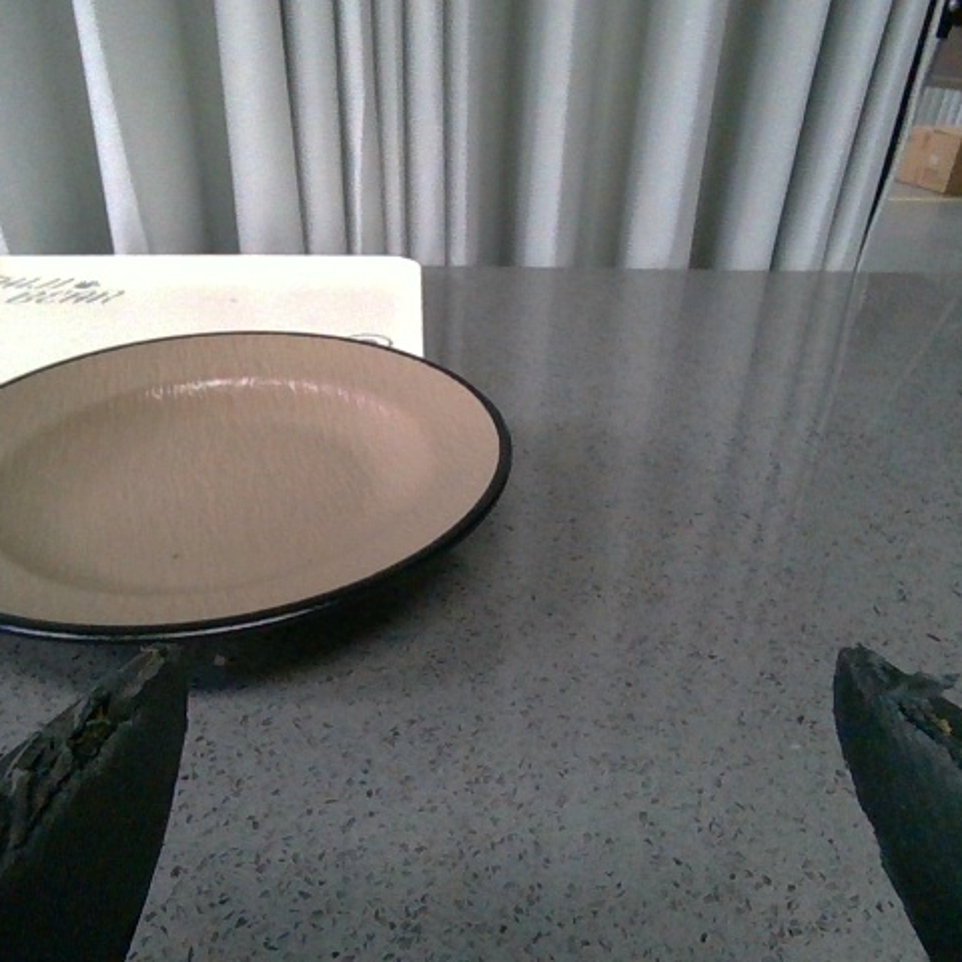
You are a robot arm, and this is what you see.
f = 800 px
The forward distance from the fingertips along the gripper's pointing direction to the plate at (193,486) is 20.6cm.
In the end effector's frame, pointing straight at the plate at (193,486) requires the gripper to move down.
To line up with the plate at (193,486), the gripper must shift left.
